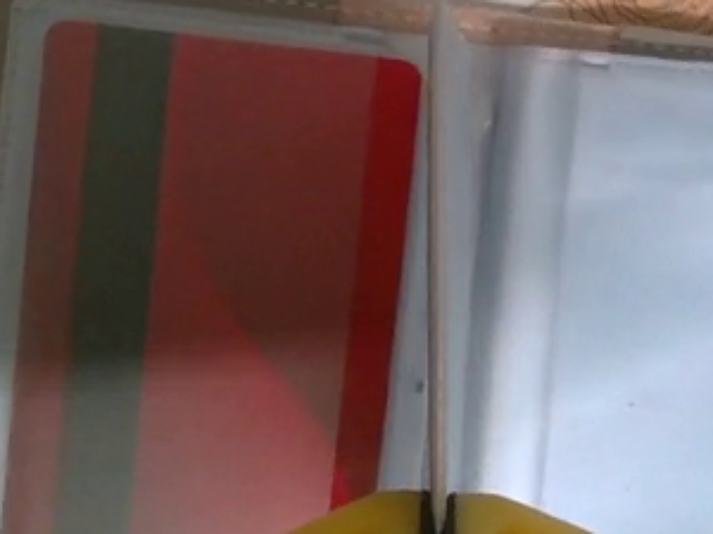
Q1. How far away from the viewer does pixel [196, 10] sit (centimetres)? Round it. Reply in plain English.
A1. The depth is 14cm.

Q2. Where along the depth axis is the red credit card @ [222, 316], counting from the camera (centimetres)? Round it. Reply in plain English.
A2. It's roughly 14cm from the lens.

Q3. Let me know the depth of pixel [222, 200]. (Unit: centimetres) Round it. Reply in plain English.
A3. 14cm.

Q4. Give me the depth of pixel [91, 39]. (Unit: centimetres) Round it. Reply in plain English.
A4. It's roughly 13cm from the lens.

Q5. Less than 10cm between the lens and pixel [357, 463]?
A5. no

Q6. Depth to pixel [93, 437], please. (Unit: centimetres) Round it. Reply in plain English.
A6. It's 14cm away.

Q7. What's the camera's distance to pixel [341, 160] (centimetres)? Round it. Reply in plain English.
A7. Maybe 13cm.

